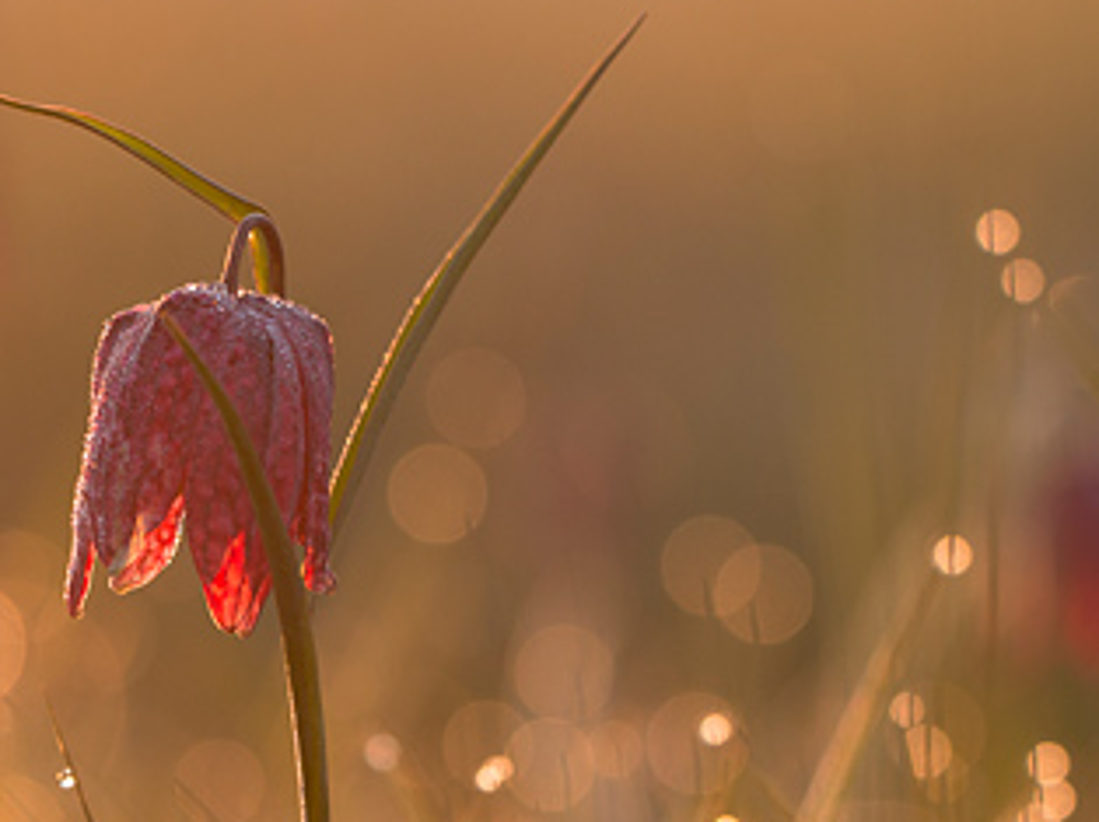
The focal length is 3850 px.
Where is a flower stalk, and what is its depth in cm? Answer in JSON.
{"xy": [309, 764], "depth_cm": 40.6}
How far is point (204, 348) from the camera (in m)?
0.423
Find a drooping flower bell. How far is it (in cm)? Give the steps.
Pixel: (194, 449)
Endpoints: (138, 585), (267, 218)
Apparent size = √((267 - 138)² + (585 - 218)²) = 389 px
Real size ≈ 4.4 cm
Depth = focal length · real size / apparent size = 3850 · 4.4 / 389 = 43.5 cm
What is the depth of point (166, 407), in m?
0.434
